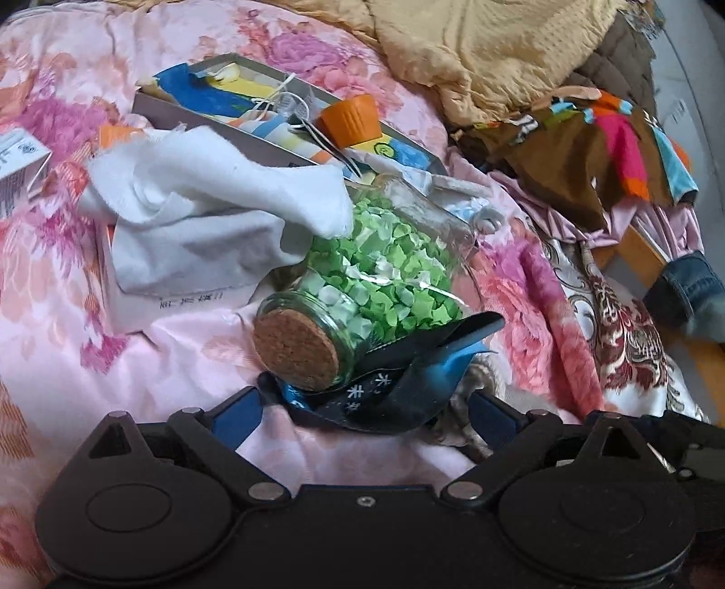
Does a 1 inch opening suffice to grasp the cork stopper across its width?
no

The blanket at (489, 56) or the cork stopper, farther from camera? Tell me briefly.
the blanket

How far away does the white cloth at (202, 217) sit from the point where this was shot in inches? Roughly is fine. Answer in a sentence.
The camera is 5 inches from the white cloth at (202, 217).

